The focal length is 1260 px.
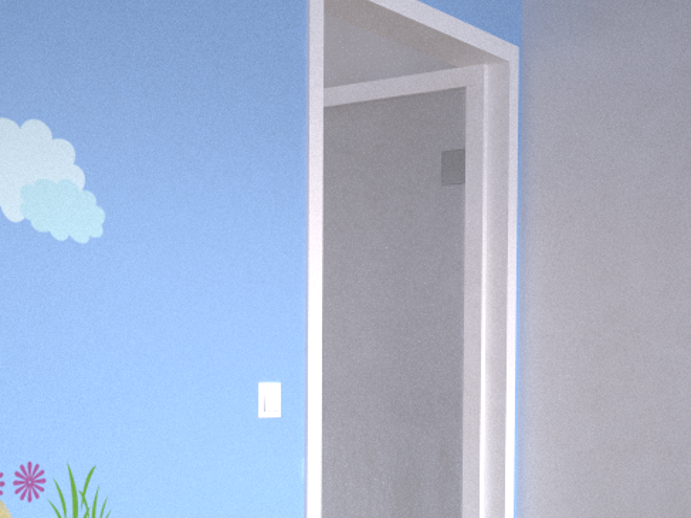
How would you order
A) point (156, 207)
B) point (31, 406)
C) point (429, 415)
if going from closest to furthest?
point (31, 406) → point (156, 207) → point (429, 415)

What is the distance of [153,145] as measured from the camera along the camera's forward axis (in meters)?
2.58

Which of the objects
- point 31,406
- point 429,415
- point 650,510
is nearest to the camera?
point 31,406

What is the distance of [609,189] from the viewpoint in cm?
371

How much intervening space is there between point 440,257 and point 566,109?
1.84 feet

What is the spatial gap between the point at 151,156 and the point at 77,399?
528 mm

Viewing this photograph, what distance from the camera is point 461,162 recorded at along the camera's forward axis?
387 centimetres

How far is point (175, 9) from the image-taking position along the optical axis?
2661 millimetres

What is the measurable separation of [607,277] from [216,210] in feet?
4.65

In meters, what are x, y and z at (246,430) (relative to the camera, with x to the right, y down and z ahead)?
(-0.22, 0.38, 2.76)

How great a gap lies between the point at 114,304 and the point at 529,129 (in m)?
1.80

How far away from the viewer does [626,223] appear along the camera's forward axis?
367 cm

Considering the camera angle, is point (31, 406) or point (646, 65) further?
point (646, 65)

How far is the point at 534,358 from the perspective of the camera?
12.4 ft

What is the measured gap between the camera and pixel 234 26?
282cm

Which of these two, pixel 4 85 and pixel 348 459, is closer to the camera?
pixel 4 85

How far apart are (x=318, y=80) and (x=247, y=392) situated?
0.77 metres

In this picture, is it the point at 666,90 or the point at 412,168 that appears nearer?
the point at 666,90

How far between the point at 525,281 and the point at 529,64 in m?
0.64

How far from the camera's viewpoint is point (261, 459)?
2800 millimetres

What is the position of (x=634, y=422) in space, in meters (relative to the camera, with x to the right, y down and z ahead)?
(0.82, 0.47, 3.59)

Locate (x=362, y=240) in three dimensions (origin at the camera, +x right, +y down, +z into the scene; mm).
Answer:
(53, -55, 4026)

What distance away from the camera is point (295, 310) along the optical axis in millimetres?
2934
